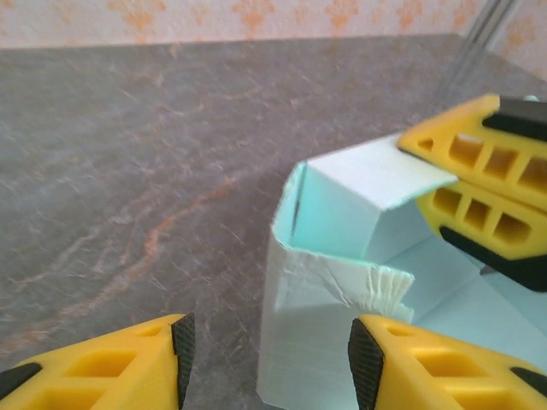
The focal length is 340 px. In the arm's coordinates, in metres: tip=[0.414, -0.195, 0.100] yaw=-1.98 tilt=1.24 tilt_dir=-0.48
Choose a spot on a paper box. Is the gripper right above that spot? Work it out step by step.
Paper box: pixel (329, 218)
Where the gripper would land: below the picture
Offset right in the picture ≈ 0.020 m
Offset up in the picture ≈ 0.041 m
Picture right, in the arm's axes = (cos(yaw), sin(yaw)) = (cos(-1.98), sin(-1.98)) = (-0.398, -0.917)
Picture up, in the arm's axes = (-sin(yaw), cos(yaw)) = (0.917, -0.398)
Move = offset right * picture right + offset up * picture up = 0.020 * (-0.398, -0.917) + 0.041 * (0.917, -0.398) = (0.030, -0.035) m
Target = tip + move = (0.414, -0.195) + (0.030, -0.035) = (0.444, -0.230) m
Distance to move = sqrt(0.030^2 + (-0.035)^2) = 0.046 m
Lined up (within 0.02 m)? 0.046 >= 0.02, so no
